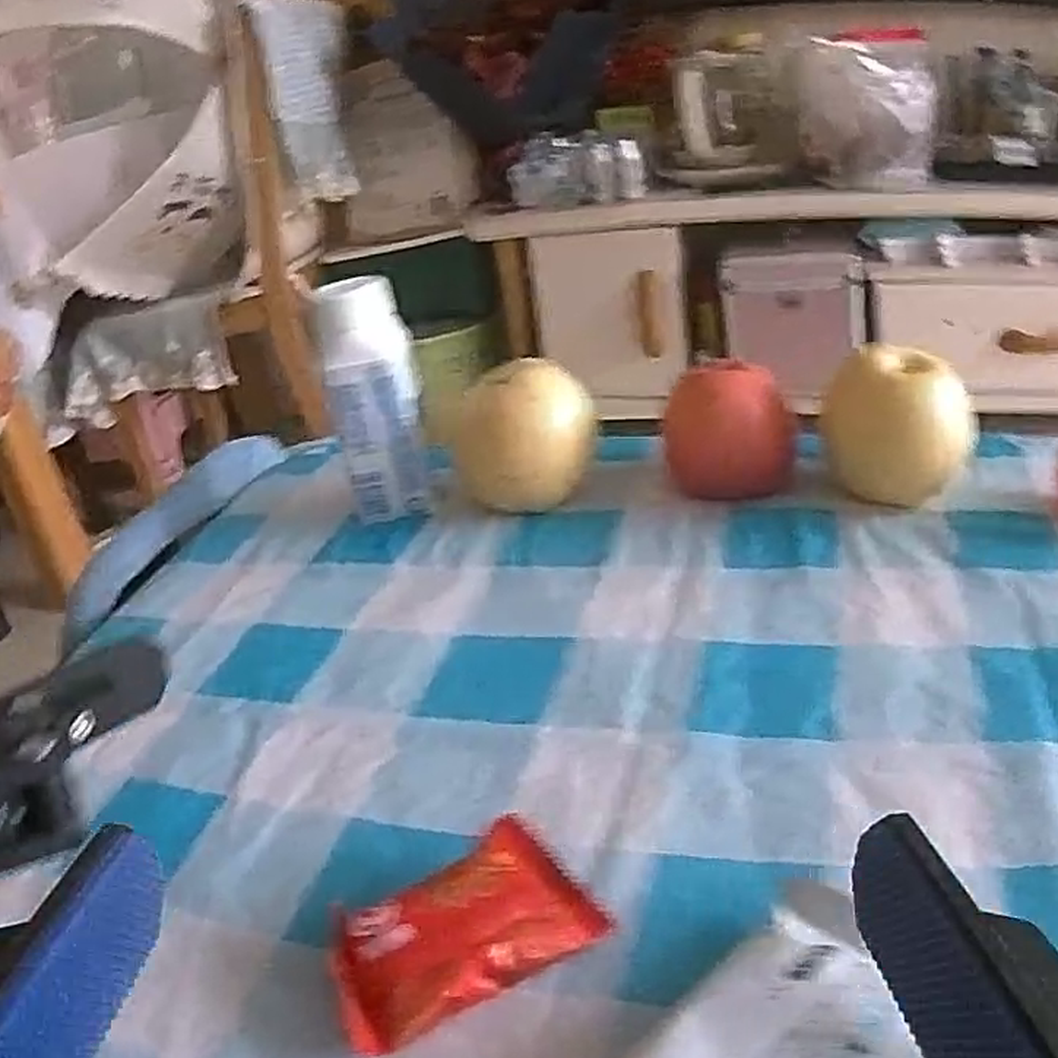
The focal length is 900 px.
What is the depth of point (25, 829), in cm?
13.5
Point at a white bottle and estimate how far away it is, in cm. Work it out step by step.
Position in the image: (366, 345)
Edge pixels: (329, 407), (418, 390)
Apparent span = √((418 − 329)² + (407 − 390)²) = 91 px
Physical span ≈ 4.9 cm
Distance from the camera = focal length × physical span ÷ apparent span = 900 × 4.9 ÷ 91 = 48.5 cm
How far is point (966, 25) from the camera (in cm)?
121.5
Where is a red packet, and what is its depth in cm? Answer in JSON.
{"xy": [504, 912], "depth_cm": 24.7}
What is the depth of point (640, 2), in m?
1.34
